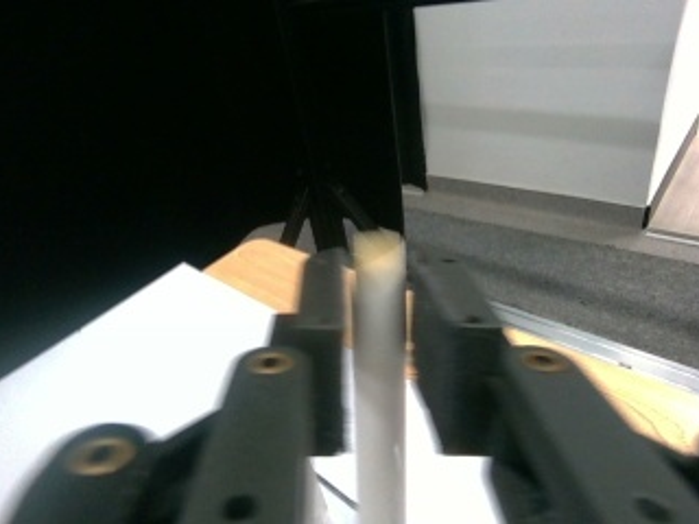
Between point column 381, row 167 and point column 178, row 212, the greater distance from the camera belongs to point column 381, row 167.
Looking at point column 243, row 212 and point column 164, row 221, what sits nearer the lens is point column 164, row 221.
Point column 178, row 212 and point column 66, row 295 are 285 mm apart.
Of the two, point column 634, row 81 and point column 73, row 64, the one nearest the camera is point column 73, row 64.
